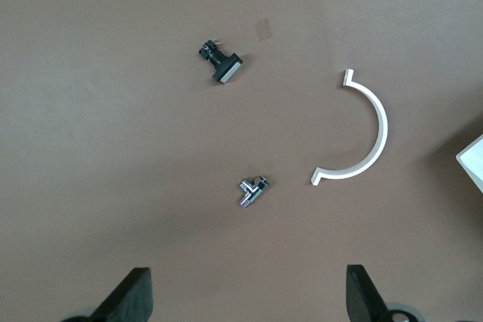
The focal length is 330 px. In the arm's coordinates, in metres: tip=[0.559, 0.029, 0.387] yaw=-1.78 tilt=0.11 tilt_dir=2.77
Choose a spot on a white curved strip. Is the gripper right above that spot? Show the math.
White curved strip: pixel (321, 174)
Where the gripper would land: (269, 140)
Error right in the picture ≈ 0.084 m
Error up in the picture ≈ -0.054 m
Picture right, in the arm's axes = (cos(yaw), sin(yaw)) = (cos(-1.78), sin(-1.78)) = (-0.208, -0.978)
Picture up, in the arm's axes = (-sin(yaw), cos(yaw)) = (0.978, -0.208)
Move = error right × picture right + error up × picture up = 0.084 × (-0.208, -0.978) + (-0.054) × (0.978, -0.208) = (-0.070, -0.071) m
Goal = tip + move = (0.559, 0.029) + (-0.070, -0.071) = (0.489, -0.042) m
Length of the move = √((-0.070)² + (-0.071)²) = 0.100 m
Lined up (within 0.02 m)? 0.100 ≥ 0.02, so no
